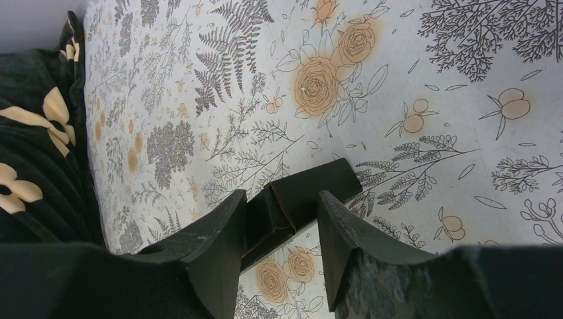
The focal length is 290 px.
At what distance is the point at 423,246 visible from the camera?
168 millimetres

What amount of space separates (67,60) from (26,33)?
0.364 feet

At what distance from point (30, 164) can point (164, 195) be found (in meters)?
0.34

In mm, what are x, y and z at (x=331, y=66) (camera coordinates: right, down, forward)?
(33, -68, 203)

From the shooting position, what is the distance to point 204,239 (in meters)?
0.08

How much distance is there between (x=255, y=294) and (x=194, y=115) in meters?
0.20

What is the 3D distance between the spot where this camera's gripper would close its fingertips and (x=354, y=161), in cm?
6.9

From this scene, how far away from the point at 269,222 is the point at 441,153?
4.04 inches

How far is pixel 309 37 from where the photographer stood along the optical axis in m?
0.21

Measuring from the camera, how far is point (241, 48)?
0.27 meters

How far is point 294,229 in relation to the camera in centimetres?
13.8

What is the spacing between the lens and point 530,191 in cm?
13.4

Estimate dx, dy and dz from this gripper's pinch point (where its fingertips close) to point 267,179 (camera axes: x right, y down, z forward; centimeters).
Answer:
(-1.4, -0.3, 10.3)

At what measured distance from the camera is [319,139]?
213 millimetres

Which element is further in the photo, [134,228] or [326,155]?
[134,228]

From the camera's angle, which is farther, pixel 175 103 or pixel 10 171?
pixel 10 171

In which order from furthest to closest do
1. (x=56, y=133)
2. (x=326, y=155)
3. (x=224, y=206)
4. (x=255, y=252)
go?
(x=56, y=133) > (x=326, y=155) > (x=255, y=252) > (x=224, y=206)

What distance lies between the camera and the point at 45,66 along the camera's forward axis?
593 millimetres

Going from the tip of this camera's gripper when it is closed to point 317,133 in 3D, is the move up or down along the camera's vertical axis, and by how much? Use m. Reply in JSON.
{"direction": "up", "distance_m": 0.040}

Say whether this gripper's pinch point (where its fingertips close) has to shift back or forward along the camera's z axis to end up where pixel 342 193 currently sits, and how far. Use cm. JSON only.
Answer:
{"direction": "forward", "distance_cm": 2.5}

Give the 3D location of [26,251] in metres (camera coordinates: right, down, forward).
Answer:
(-0.031, 0.011, 0.034)

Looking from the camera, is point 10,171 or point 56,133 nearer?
point 10,171

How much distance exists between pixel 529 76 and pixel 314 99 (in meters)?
0.12

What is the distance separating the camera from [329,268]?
10.9cm

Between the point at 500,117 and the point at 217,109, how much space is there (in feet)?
0.78

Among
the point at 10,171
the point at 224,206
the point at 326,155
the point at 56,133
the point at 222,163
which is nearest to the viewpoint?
the point at 224,206

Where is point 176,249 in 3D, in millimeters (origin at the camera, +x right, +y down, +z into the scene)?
(-28, 23, 75)
